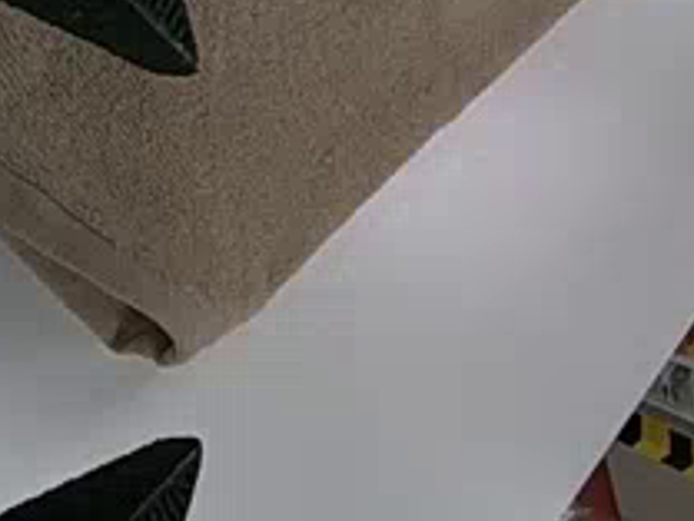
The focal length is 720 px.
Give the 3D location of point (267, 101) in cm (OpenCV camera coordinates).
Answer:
(-2.9, -6.1, 28.4)

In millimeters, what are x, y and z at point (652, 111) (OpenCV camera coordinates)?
(229, -113, 512)

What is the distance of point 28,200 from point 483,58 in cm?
21.7

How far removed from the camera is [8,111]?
228 mm

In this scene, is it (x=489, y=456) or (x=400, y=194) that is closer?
(x=400, y=194)

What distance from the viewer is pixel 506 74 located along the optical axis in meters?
0.397

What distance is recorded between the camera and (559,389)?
20.65 inches

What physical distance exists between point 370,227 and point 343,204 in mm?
49

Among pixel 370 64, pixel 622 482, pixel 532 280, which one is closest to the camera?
pixel 370 64

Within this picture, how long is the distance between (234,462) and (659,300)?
41.6cm

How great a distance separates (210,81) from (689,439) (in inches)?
89.82

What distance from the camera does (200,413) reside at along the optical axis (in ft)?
1.076

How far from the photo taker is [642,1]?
1.519 ft

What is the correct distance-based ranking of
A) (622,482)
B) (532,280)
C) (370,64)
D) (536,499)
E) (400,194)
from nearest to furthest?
(370,64), (400,194), (532,280), (536,499), (622,482)

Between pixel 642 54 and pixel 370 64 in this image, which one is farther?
pixel 642 54

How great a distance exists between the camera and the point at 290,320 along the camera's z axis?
345 mm

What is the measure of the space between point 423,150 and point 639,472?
2469 mm

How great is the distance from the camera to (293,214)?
29.9 centimetres

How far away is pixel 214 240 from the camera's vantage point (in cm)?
27.6

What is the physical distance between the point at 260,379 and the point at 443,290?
0.393 feet

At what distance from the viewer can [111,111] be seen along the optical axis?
0.247m

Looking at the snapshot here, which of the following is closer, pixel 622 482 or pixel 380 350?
pixel 380 350

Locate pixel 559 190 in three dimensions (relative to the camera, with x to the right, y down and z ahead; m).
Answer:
(0.139, -0.046, 0.458)
